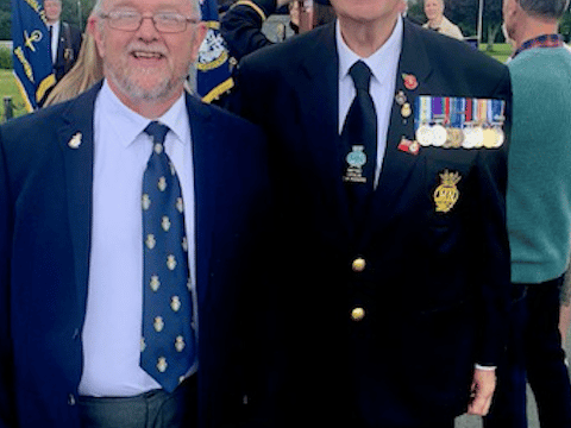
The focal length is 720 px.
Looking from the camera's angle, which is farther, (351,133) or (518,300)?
(518,300)

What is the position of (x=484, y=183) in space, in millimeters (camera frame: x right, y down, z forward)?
(540, -82, 1954)

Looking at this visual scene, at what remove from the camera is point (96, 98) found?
6.07 feet

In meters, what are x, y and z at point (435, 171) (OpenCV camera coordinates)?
(0.40, -0.11, 1.92)

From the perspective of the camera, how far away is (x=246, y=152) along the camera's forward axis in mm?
1890

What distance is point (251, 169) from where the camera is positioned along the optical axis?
74.3 inches

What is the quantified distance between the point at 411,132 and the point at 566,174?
3.71ft

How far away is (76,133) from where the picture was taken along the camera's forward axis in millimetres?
1735

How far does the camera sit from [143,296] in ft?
5.71

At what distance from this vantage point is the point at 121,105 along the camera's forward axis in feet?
5.89

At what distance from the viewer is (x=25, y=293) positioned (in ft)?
5.63

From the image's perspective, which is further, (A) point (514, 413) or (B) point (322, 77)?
(A) point (514, 413)

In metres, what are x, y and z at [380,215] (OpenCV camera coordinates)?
(0.25, 0.00, 1.89)

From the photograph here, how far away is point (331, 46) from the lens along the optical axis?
1.96 m

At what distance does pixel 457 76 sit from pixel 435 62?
70mm

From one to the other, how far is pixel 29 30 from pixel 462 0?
252ft

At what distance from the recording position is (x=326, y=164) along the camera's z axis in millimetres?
1882

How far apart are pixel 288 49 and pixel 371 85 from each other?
0.26 m

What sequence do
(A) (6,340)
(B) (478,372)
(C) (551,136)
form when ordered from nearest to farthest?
1. (A) (6,340)
2. (B) (478,372)
3. (C) (551,136)

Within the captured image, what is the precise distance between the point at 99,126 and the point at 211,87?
3768 mm

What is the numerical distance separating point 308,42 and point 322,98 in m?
0.21

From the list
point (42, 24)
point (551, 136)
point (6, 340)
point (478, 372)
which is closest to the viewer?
point (6, 340)

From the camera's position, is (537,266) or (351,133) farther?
(537,266)
